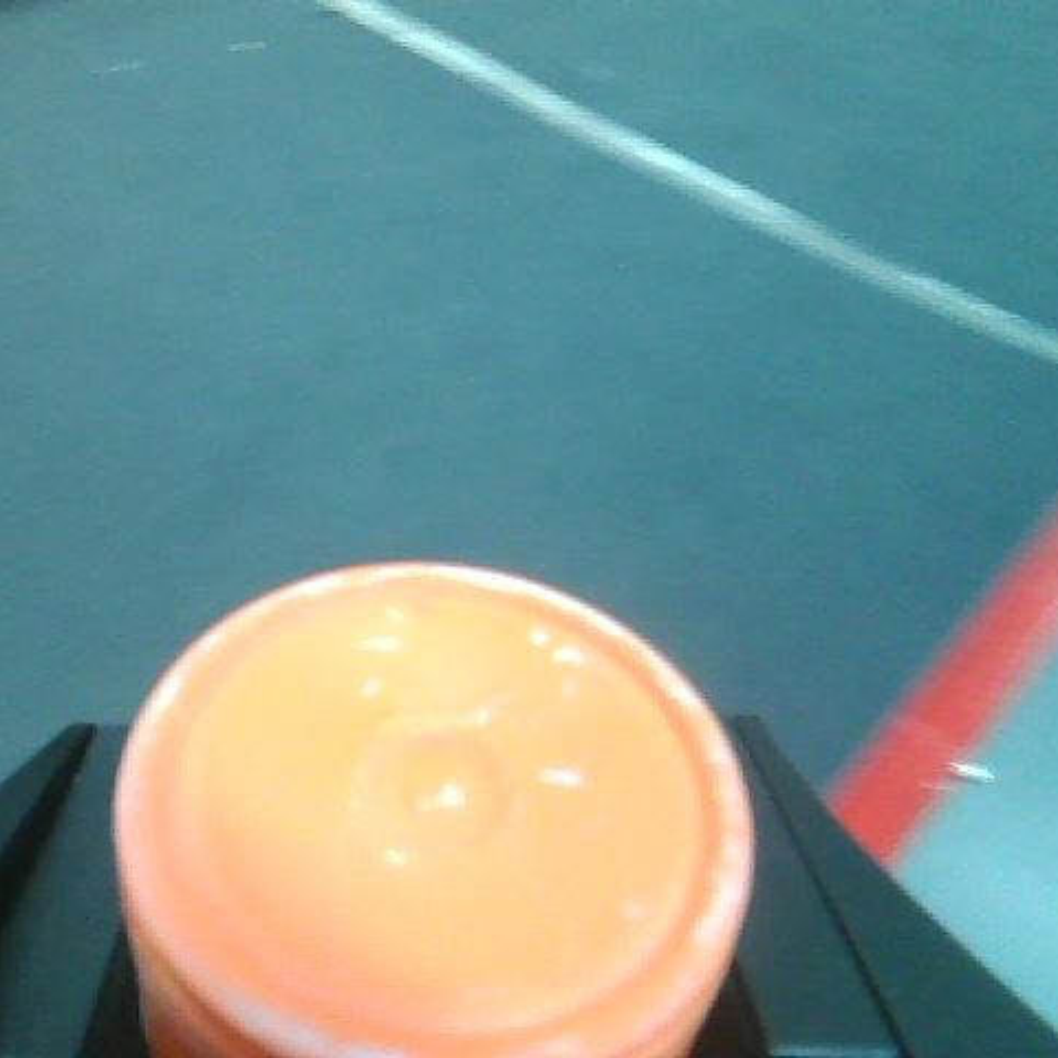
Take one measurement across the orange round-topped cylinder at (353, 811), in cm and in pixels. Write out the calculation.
Physical span ≈ 4.8 cm
Endpoints: (115, 811), (748, 811)
Span in pixels = 748 - 115 = 633 px
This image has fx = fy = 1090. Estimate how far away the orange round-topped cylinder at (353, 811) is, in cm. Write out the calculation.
Depth = focal length · physical span / span in pixels = 1090 · 4.8 / 633 = 8.3 cm
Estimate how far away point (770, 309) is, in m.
0.682
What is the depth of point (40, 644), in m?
0.481
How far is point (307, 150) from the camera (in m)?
0.832
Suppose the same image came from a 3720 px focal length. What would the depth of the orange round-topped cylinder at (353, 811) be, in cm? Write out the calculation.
Depth = focal length · physical span / span in pixels = 3720 · 4.8 / 633 = 28.2 cm
